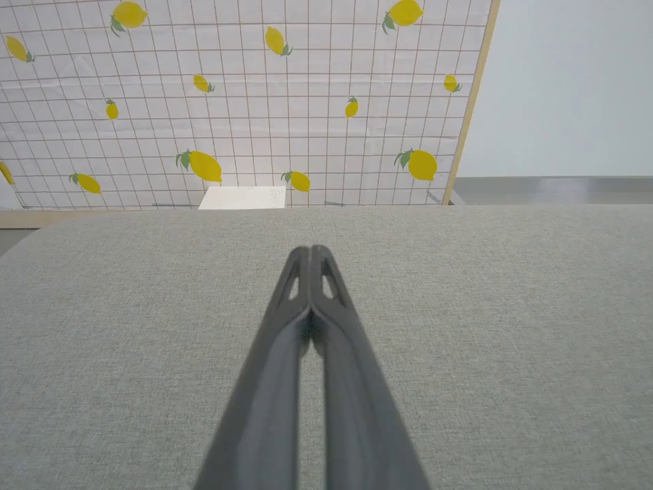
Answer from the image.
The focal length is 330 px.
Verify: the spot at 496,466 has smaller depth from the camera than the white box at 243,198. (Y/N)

Y

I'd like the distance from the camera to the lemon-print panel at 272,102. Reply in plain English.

Measured from the camera, the lemon-print panel at 272,102 is 78.9 cm away.

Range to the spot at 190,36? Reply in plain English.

Judging by eye, the spot at 190,36 is 68.7 cm from the camera.

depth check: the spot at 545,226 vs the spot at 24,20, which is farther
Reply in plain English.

Of the spot at 545,226 and the spot at 24,20, the one sitting further away is the spot at 24,20.

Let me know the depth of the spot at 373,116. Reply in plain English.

The spot at 373,116 is at a depth of 83.1 cm.

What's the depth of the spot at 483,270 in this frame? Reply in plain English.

Along the camera's viewing axis, the spot at 483,270 is 32.4 cm out.

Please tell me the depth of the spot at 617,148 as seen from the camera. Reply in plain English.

The camera depth at the spot at 617,148 is 113.3 cm.

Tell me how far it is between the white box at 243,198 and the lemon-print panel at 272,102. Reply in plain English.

The white box at 243,198 and the lemon-print panel at 272,102 sit about 25.6 cm from each other.

